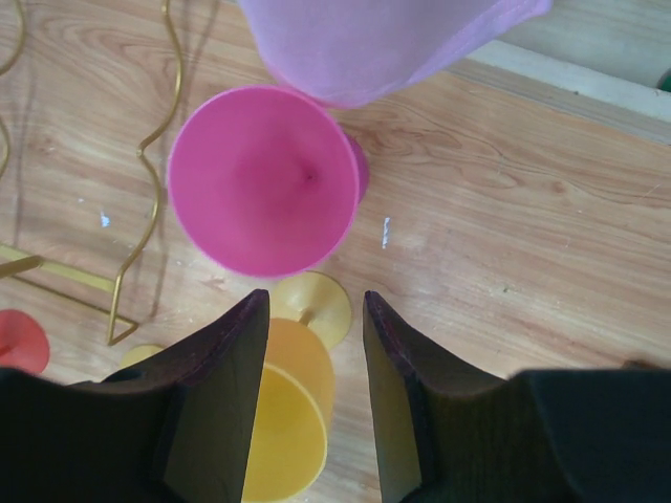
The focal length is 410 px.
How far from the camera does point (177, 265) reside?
36.6cm

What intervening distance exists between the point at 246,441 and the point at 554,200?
0.293 m

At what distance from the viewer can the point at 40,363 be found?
40.3 cm

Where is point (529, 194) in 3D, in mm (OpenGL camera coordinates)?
(153, 42, -313)

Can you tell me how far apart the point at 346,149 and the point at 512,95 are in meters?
0.199

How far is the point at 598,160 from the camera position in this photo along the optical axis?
302 millimetres

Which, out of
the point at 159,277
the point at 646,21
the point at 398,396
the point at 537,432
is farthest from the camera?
the point at 159,277

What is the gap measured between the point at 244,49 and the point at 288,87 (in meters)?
0.195

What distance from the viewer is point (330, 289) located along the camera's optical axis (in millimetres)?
348

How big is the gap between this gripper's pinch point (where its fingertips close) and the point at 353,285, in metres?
0.200

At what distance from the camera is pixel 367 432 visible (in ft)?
1.222

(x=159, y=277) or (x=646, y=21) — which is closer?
(x=646, y=21)

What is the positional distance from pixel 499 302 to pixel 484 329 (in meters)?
0.026

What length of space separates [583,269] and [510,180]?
0.092m

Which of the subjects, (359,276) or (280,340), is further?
(359,276)

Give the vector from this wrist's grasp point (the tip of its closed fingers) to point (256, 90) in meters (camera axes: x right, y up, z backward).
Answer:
(-0.025, 0.085, -0.018)

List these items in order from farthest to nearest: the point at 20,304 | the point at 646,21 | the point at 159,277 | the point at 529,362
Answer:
the point at 20,304
the point at 159,277
the point at 529,362
the point at 646,21

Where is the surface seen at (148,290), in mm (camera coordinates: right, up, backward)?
(-170, -39, -376)

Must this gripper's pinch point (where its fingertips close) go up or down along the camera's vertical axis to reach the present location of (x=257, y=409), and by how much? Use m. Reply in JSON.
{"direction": "down", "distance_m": 0.079}

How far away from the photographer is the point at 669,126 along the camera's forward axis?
9.91 inches

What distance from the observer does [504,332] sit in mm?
337

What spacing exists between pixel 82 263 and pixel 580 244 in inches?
17.05

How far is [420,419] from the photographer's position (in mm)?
58

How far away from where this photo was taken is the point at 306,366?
205mm

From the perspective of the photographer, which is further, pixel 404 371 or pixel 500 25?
pixel 500 25

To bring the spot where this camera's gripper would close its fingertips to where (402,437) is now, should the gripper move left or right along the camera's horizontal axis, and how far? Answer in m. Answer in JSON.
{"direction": "right", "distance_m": 0.019}

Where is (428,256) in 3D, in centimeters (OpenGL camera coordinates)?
(7.8, -0.6, -33.4)
